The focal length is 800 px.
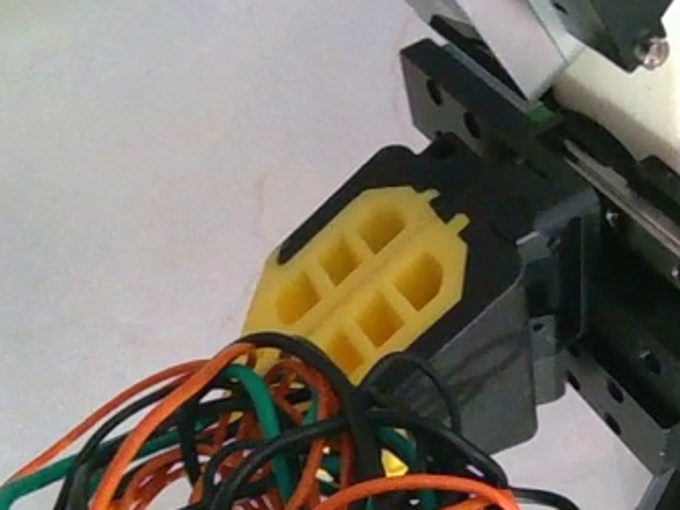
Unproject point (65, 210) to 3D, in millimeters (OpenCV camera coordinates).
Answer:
(-112, -18, 351)

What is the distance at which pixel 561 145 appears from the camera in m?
0.161

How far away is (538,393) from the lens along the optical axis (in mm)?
181

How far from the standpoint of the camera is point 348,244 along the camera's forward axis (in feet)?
0.560

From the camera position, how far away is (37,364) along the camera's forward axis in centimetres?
31.4

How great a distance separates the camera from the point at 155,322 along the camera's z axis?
34.4cm

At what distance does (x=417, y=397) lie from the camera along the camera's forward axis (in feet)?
0.478

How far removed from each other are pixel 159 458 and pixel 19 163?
0.245 m

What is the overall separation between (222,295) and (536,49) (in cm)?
25.2

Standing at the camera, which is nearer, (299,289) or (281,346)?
(281,346)

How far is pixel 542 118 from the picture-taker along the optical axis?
0.165 m

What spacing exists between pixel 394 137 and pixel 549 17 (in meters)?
0.343

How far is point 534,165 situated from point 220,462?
0.082 metres

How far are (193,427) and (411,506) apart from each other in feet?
0.138

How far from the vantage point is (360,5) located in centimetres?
51.2

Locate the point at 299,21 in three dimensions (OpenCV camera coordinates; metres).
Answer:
(-0.022, -0.134, 0.477)

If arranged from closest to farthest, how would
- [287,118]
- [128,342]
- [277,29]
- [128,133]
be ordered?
[128,342], [128,133], [287,118], [277,29]

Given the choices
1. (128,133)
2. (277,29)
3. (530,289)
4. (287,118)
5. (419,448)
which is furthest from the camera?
(277,29)

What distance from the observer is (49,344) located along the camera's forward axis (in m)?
0.320

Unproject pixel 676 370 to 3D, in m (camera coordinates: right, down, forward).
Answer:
(0.066, 0.022, 0.148)

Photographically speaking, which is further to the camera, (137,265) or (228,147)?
(228,147)

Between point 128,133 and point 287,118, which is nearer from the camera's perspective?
point 128,133
